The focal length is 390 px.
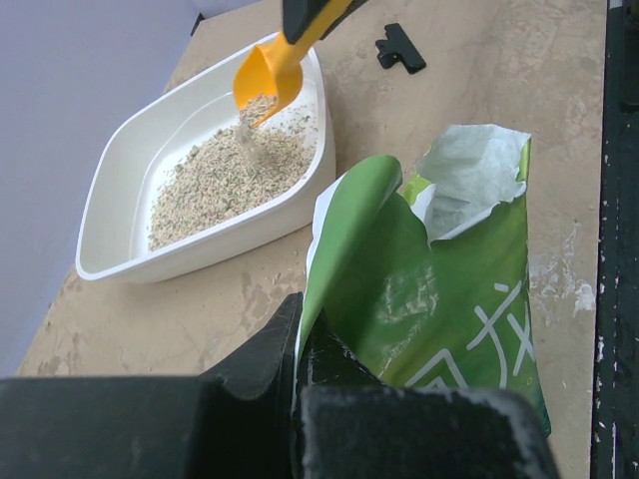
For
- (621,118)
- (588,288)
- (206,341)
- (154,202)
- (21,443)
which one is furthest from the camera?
(154,202)

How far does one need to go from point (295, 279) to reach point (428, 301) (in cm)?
28.1

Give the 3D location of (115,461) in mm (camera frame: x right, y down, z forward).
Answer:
(-16, 17, 30)

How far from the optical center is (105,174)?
1.801 ft

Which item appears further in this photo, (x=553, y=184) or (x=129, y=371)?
(x=129, y=371)

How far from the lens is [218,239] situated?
0.395 metres

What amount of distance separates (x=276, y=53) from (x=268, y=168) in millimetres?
174

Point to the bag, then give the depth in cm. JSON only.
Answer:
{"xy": [439, 299], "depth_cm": 13.9}

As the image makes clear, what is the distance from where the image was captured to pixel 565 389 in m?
0.265

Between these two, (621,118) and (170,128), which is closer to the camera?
(621,118)

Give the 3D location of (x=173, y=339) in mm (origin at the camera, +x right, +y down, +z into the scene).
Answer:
(-178, 113, 452)

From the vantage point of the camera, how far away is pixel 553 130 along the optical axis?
1.153 feet

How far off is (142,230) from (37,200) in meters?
0.201

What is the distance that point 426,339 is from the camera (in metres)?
0.136

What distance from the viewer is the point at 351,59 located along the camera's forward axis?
0.524 m

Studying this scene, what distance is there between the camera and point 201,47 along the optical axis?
2.472 ft

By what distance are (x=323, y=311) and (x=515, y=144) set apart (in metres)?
0.129

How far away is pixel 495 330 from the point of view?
15.1 centimetres
